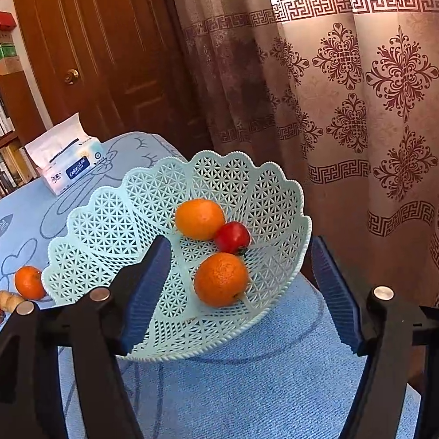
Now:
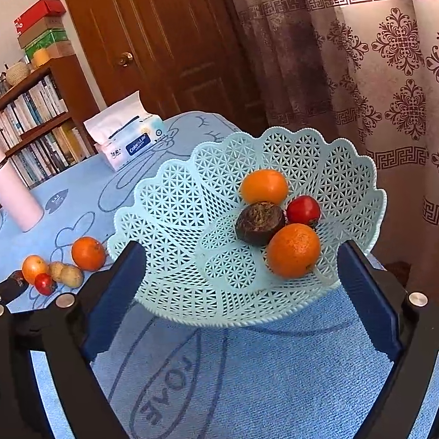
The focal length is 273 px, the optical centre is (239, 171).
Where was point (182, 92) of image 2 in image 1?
[126, 109]
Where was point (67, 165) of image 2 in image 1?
[15, 185]
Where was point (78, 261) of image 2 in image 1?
[21, 291]
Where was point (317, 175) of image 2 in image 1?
[247, 199]
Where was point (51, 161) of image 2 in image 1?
[0, 181]
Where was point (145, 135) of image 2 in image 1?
[84, 158]
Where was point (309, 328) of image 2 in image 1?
[241, 356]
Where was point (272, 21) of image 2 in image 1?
[215, 38]
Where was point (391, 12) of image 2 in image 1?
[334, 27]
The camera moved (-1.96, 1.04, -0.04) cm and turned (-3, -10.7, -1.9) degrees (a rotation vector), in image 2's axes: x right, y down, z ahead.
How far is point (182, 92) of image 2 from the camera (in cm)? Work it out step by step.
In image 1: (126, 109)
Lens distortion: too large to triangulate
Depth by eye ≈ 129.5 cm
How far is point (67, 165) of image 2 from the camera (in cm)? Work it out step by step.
In image 1: (15, 185)
Lens distortion: too large to triangulate
Depth by eye ≈ 122.9 cm
